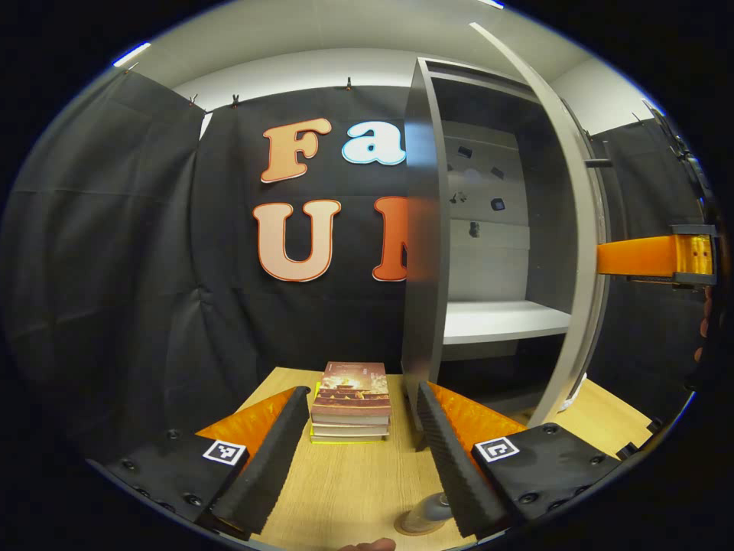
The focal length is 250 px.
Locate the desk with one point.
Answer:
(345, 489)

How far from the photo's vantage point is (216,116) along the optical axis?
27.94 inches

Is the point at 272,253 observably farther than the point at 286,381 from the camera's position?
Yes

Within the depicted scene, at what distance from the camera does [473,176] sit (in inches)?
24.52

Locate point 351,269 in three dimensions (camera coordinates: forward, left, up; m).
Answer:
(0.817, 0.052, 0.021)

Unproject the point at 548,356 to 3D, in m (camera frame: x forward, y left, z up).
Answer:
(0.487, -0.481, -0.239)

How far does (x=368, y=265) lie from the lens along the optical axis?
811 millimetres

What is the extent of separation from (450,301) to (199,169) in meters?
1.04

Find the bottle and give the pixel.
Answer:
(427,515)

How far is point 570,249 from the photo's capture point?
43.2cm

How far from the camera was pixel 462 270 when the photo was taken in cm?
63.7

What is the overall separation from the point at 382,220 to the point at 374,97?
0.66 metres

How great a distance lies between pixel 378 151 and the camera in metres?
0.81

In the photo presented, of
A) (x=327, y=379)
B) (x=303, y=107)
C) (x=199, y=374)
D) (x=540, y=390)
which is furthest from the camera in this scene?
(x=303, y=107)

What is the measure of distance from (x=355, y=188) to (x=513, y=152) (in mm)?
565

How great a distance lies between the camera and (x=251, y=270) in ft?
2.77

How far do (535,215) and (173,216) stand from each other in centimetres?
118.2

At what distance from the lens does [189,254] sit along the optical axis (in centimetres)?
73.4
